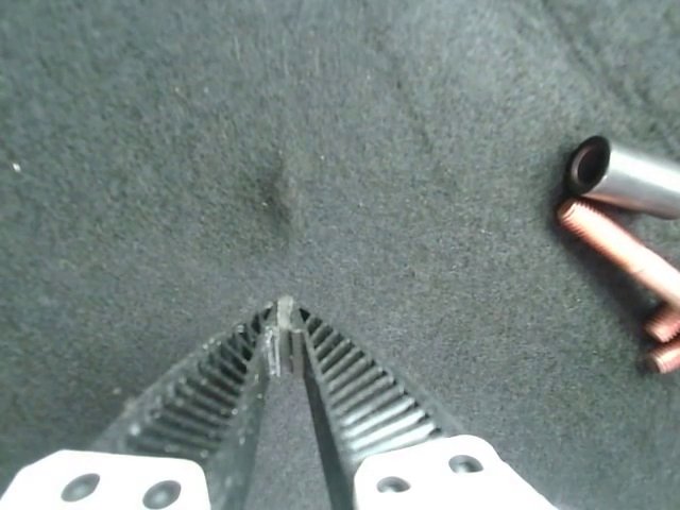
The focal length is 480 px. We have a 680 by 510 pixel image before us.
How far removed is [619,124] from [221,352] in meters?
0.133

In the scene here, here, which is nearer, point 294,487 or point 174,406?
point 174,406

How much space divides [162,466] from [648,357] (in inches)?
6.31

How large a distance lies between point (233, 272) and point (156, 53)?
5.9 centimetres

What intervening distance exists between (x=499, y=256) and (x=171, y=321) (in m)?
0.099

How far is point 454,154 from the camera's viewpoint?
13.9 cm

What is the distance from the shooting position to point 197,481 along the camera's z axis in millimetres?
71

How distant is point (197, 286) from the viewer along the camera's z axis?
133 millimetres

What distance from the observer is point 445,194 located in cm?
14.1

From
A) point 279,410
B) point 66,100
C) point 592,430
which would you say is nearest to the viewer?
point 66,100

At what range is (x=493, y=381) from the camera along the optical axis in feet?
0.510

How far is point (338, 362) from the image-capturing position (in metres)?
0.103

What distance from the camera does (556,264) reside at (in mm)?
152

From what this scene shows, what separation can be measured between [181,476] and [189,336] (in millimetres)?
67

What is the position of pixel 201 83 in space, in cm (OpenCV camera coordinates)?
(-3.6, -4.4, 12.4)

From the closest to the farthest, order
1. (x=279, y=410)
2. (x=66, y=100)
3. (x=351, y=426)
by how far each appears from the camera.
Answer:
(x=351, y=426)
(x=66, y=100)
(x=279, y=410)

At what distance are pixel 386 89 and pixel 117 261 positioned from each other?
0.086 meters

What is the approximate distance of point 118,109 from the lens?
4.79 inches

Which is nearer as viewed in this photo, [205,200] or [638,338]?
[205,200]

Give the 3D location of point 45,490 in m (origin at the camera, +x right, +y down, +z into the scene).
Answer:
(-0.043, 0.034, 0.070)

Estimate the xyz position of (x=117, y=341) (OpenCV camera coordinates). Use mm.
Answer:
(-61, 24, 132)

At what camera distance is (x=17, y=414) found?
13.1cm
